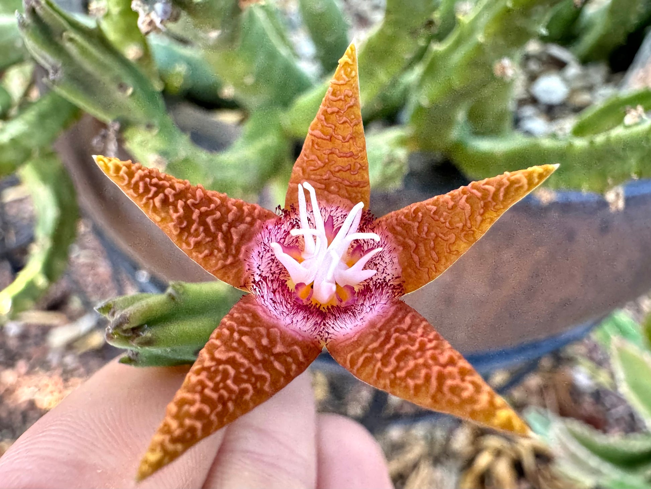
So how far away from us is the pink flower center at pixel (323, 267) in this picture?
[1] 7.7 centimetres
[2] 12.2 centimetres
[1] 7.7 centimetres
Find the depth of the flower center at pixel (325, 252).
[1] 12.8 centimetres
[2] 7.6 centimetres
[2] 7.6 centimetres
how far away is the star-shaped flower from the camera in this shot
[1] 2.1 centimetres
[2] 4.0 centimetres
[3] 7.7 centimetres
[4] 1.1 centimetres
[3] 7.7 centimetres
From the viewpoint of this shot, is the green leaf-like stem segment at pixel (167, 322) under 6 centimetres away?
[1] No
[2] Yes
[1] No
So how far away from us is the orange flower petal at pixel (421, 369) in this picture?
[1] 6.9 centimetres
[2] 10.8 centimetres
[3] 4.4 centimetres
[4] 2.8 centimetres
[1] 6.9 centimetres
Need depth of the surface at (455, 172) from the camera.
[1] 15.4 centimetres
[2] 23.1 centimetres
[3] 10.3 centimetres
[3] 10.3 centimetres
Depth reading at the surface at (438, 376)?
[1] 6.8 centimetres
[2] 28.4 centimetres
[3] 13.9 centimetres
[1] 6.8 centimetres
